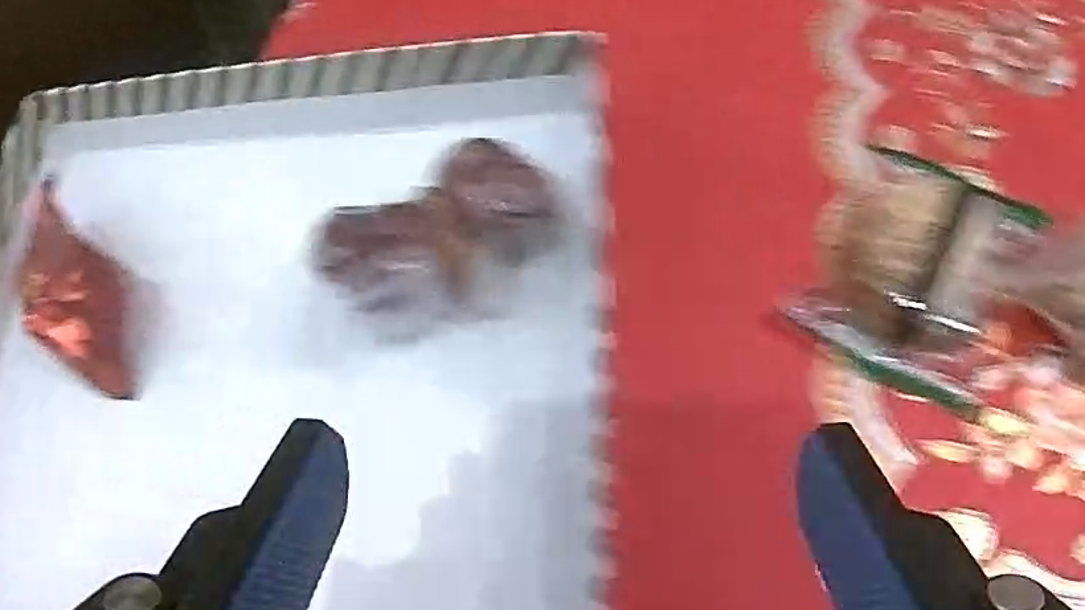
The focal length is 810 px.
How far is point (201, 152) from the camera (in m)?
0.284
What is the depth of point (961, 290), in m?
0.206
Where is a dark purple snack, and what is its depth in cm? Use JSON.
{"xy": [504, 197], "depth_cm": 21.5}
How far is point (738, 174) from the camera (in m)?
0.263
